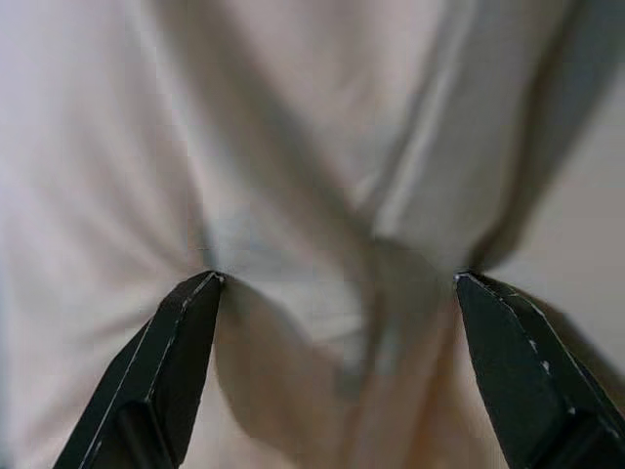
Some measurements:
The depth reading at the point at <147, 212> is 9.7 centimetres.
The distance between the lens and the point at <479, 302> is 9.4 centimetres.
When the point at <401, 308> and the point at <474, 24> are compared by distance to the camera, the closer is the point at <474, 24>.
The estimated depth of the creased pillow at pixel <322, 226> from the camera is 9.3 centimetres.
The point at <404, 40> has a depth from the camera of 7.4 centimetres.
